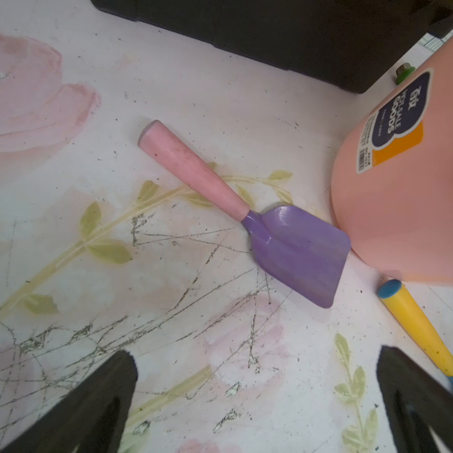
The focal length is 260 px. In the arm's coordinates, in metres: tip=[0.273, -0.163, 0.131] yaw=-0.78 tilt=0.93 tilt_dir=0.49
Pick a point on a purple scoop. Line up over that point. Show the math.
Purple scoop: at (295, 253)
Going straight down, the gripper lands at: (201, 349)
Gap right in the image ≈ 0.077 m
Gap up in the image ≈ 0.073 m
Image right, in the arm's axes = (cos(yaw), sin(yaw)) = (cos(-0.78), sin(-0.78)) = (0.711, -0.703)
Image up, in the arm's axes = (-sin(yaw), cos(yaw)) = (0.703, 0.711)
Move = gap right * image right + gap up * image up = 0.077 * (0.711, -0.703) + 0.073 * (0.703, 0.711) = (0.106, -0.002) m
Target = tip + move = (0.273, -0.163) + (0.106, -0.002) = (0.379, -0.165) m
Distance to move = sqrt(0.106^2 + (-0.002)^2) = 0.106 m
Lined up before moving (within 0.02 m)? 0.106 >= 0.02, so no
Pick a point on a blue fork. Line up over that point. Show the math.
Blue fork: at (423, 327)
Going straight down, the gripper lands at: (201, 349)
Gap right in the image ≈ 0.206 m
Gap up in the image ≈ 0.014 m
Image right, in the arm's axes = (cos(yaw), sin(yaw)) = (cos(-0.78), sin(-0.78)) = (0.711, -0.703)
Image up, in the arm's axes = (-sin(yaw), cos(yaw)) = (0.703, 0.711)
Move = gap right * image right + gap up * image up = 0.206 * (0.711, -0.703) + 0.014 * (0.703, 0.711) = (0.156, -0.135) m
Target = tip + move = (0.273, -0.163) + (0.156, -0.135) = (0.429, -0.298) m
Distance to move = sqrt(0.156^2 + (-0.135)^2) = 0.206 m
Lined up before moving (within 0.02 m)? 0.206 >= 0.02, so no
